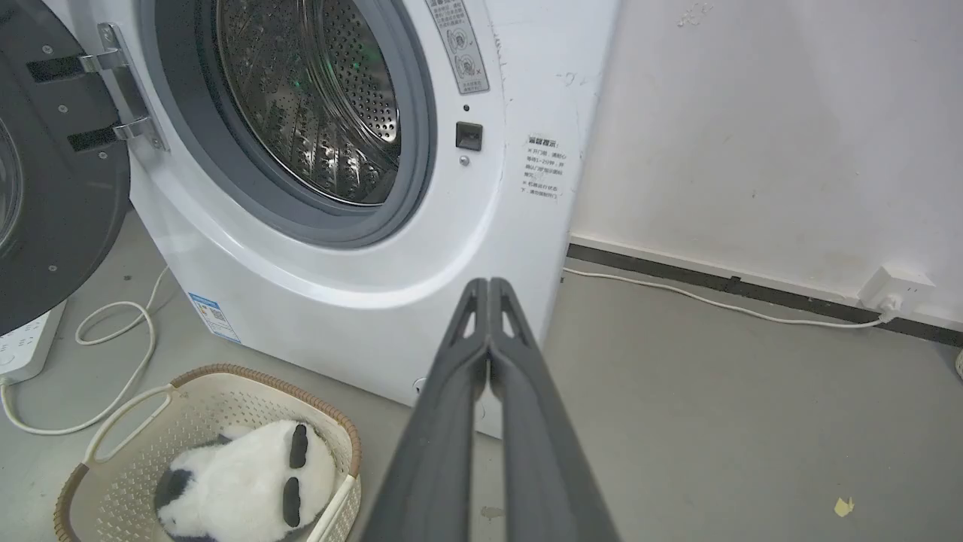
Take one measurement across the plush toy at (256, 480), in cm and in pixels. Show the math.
Actual size ≈ 21.4 cm
Edges: (159, 480), (335, 480)
Apparent size = 335 − 159 = 176 px
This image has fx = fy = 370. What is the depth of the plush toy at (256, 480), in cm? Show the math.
Depth = focal length × actual size ÷ apparent size = 370 × 21.4 ÷ 176 = 45.0 cm
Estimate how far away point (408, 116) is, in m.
0.311
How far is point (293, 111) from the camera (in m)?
0.501
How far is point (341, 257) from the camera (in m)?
0.458
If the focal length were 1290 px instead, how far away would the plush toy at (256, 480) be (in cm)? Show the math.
Depth = focal length × actual size ÷ apparent size = 1290 × 21.4 ÷ 176 = 156.9 cm
